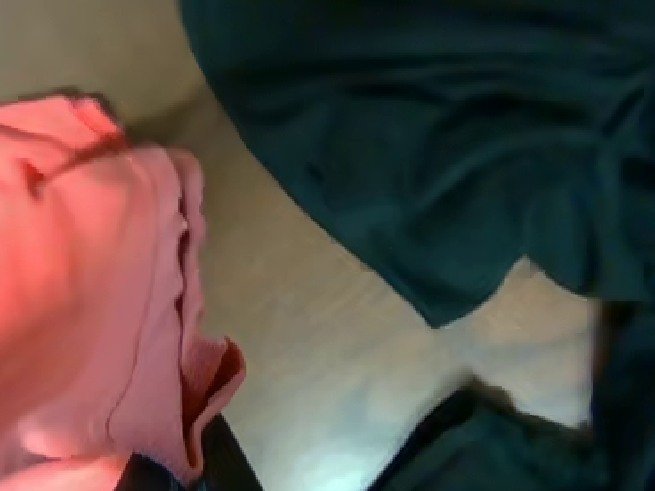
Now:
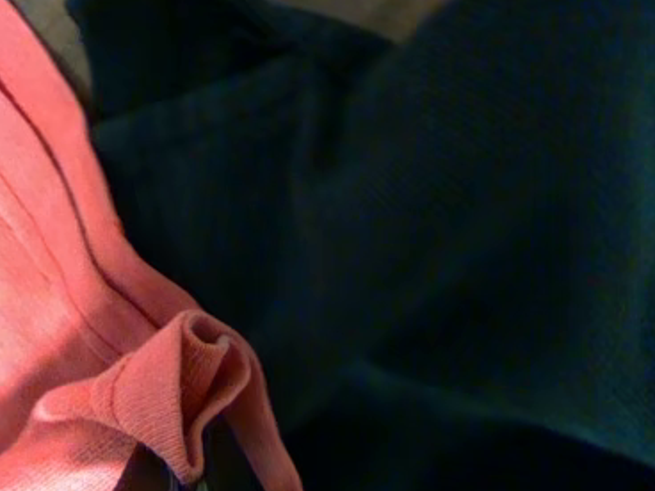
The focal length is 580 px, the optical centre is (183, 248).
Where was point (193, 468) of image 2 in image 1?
on the gripper
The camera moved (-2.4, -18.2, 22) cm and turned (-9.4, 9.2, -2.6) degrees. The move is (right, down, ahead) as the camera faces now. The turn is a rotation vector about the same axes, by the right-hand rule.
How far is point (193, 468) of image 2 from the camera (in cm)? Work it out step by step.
Same point in image 1: it moves with the camera, so can't triangulate
Depth ≈ 7.7 cm
